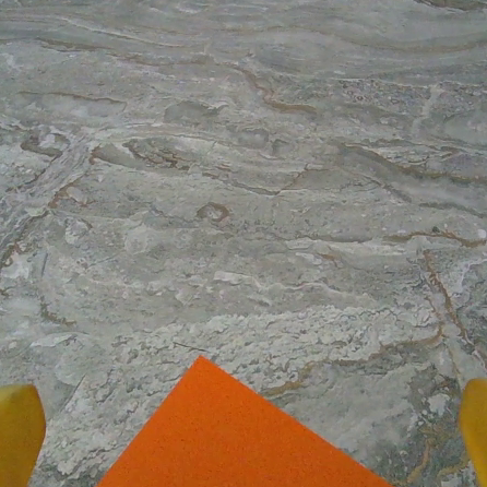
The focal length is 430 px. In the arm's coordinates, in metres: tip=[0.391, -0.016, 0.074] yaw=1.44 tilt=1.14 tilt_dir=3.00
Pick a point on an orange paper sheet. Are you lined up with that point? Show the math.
Orange paper sheet: at (216, 443)
Going straight down, the gripper lands at: (250, 462)
Offset right in the image ~ -0.012 m
Offset up in the image ~ 0.006 m
Image right, in the arm's axes = (cos(yaw), sin(yaw)) = (cos(1.44), sin(1.44)) = (0.130, 0.991)
Image up, in the arm's axes = (-sin(yaw), cos(yaw)) = (-0.991, 0.130)
Move = offset right * image right + offset up * image up = -0.012 * (0.130, 0.991) + 0.006 * (-0.991, 0.130) = (-0.008, -0.011) m
Target = tip + move = (0.391, -0.016) + (-0.008, -0.011) = (0.383, -0.027) m
Distance to move = sqrt((-0.008)**2 + (-0.011)**2) = 0.014 m
Lined up (within 0.02 m)? 0.014 < 0.02, so yes
